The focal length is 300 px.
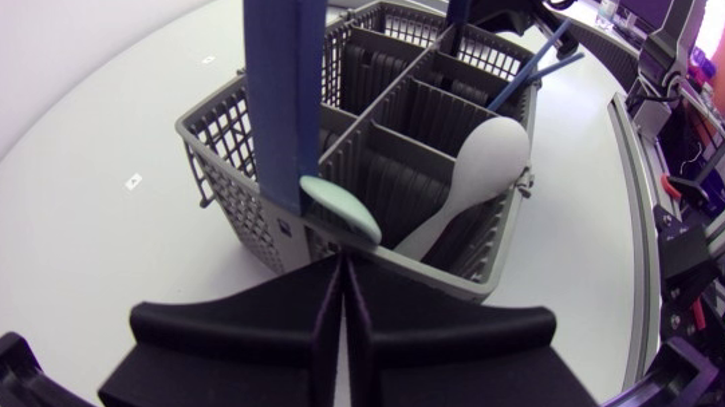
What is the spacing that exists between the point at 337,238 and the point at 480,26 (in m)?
0.237

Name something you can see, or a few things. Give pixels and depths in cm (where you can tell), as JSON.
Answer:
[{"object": "white spoon", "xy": [480, 166]}, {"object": "green spoon", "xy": [339, 208]}, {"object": "basket", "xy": [248, 192], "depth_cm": 11.6}]

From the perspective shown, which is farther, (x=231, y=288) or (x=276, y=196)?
(x=231, y=288)

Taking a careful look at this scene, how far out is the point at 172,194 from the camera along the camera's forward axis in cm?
23.8

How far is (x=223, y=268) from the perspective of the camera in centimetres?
20.6

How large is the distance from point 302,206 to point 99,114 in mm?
421

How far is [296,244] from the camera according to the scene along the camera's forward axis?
0.410ft

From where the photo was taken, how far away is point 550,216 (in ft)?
0.838

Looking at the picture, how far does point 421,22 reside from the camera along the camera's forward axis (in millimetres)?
228

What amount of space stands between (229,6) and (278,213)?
2.133 feet

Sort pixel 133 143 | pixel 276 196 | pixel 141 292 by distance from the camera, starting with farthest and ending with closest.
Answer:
1. pixel 133 143
2. pixel 141 292
3. pixel 276 196

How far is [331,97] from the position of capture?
241mm

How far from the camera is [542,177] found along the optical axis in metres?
0.284

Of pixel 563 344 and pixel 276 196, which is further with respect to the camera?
pixel 563 344

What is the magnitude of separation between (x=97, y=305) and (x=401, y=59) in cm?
31.7

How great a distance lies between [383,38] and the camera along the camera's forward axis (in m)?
0.204

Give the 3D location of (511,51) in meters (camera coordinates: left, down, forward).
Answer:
(-0.121, -0.118, 0.199)

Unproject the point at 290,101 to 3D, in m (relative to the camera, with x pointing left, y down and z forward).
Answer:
(0.019, -0.028, 0.077)
